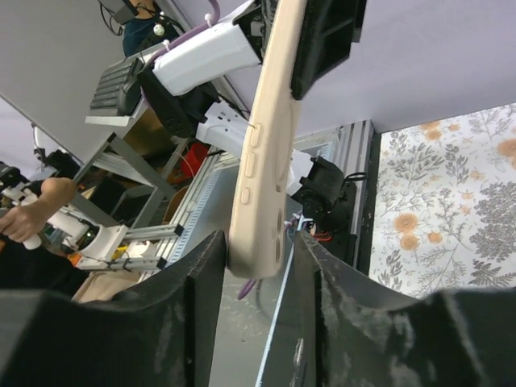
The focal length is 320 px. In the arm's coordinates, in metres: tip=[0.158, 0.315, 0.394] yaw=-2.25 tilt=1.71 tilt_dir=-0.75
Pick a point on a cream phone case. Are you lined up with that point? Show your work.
Cream phone case: at (256, 235)
Going straight down, the gripper lands at: (257, 238)
Offset right in the picture ≈ 0.004 m
Offset up in the picture ≈ -0.007 m
Picture right, in the arm's axes = (cos(yaw), sin(yaw)) = (cos(-2.25), sin(-2.25)) = (-0.628, -0.778)
Picture up, in the arm's axes = (-sin(yaw), cos(yaw)) = (0.778, -0.628)
Move = offset right · picture right + offset up · picture up = 0.004 · (-0.628, -0.778) + (-0.007) · (0.778, -0.628) = (-0.008, 0.001) m
Target = tip + move = (0.158, 0.315) + (-0.008, 0.001) = (0.150, 0.316) m
Length of the move = √((-0.008)² + 0.001²) = 0.008 m
Lined up (within 0.02 m)? 0.008 < 0.02, so yes
